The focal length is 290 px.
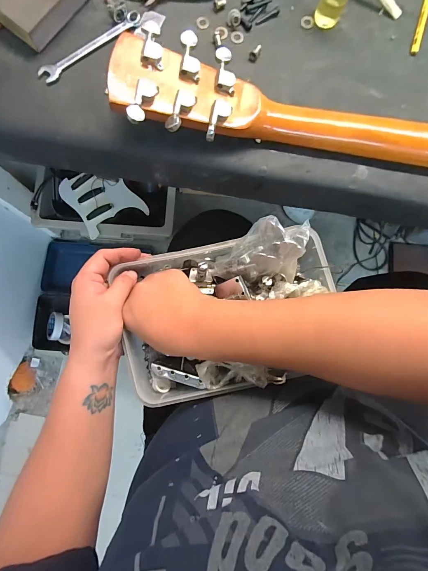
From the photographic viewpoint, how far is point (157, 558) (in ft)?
0.65

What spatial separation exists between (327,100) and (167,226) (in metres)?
0.55

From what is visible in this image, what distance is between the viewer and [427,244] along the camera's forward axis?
110.0cm

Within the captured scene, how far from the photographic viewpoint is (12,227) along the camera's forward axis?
0.83 m

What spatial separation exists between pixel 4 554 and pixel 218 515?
0.824 ft

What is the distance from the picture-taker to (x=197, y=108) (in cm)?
29.4

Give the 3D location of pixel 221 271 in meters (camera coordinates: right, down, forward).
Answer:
(0.009, -0.019, 0.385)

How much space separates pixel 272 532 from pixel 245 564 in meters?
0.02

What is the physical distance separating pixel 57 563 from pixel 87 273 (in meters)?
0.28

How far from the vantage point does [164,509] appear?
0.775 ft

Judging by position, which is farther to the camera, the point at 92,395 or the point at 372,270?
the point at 372,270

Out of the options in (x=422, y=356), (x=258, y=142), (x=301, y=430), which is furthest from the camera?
(x=258, y=142)

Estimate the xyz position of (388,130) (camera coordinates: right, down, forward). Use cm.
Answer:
(18.6, -16.7, 32.8)

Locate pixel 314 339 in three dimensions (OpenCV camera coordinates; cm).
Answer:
(9.5, 5.2, 28.7)

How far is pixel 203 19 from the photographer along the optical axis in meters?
0.35

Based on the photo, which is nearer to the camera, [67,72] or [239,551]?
[239,551]

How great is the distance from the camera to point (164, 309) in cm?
32.6

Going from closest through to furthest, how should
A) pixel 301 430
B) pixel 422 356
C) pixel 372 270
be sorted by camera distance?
pixel 422 356
pixel 301 430
pixel 372 270

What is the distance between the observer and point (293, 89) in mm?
351

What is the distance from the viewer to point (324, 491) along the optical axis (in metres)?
0.23

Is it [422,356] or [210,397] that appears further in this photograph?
[210,397]

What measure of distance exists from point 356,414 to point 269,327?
134 mm

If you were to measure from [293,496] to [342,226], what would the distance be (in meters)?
1.02
